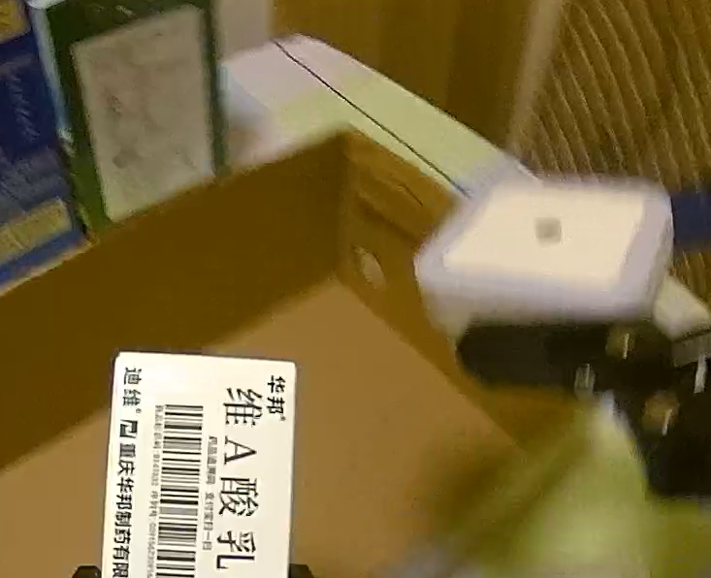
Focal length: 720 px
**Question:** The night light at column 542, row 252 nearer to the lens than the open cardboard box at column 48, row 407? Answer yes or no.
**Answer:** yes

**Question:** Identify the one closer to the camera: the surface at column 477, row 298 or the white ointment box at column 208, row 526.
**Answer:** the white ointment box at column 208, row 526

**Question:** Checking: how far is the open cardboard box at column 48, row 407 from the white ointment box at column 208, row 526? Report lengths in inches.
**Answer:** about 11.2 in

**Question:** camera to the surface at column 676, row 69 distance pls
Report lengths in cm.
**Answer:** about 85.5 cm

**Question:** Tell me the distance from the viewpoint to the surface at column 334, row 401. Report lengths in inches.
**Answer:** about 17.3 in

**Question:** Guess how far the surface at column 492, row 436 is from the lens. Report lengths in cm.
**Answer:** about 43.1 cm

